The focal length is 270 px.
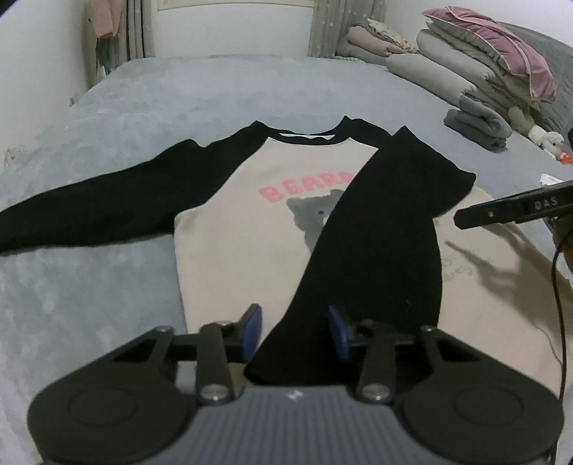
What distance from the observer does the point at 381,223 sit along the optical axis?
22.2 centimetres

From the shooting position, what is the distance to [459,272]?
0.197 meters

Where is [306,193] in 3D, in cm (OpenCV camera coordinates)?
(2.0, -3.8, 26.4)

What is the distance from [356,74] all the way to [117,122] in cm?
91.8

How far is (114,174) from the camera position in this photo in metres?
0.264

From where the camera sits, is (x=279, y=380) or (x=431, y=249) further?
(x=431, y=249)

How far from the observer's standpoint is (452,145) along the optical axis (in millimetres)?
470

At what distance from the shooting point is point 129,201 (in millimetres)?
228

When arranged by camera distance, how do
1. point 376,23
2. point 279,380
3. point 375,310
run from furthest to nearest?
point 376,23
point 375,310
point 279,380

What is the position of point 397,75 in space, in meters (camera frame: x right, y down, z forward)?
(0.573, -0.832, 1.171)

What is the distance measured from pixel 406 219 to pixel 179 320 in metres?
0.201

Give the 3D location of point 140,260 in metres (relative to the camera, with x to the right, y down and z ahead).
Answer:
(-0.114, 0.021, 0.190)

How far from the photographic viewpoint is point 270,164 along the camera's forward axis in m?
0.297

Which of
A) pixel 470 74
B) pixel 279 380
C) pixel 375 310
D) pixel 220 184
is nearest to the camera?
pixel 279 380

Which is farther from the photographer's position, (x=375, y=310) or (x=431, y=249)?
(x=431, y=249)

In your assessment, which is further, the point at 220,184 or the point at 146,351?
the point at 220,184

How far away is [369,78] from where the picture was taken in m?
0.899

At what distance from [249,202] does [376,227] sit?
114 millimetres

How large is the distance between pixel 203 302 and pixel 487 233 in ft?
0.946

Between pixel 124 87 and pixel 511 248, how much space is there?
3.201ft

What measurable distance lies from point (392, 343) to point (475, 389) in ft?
0.112

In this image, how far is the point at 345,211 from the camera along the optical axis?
23.7 centimetres

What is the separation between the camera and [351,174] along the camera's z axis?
304 mm
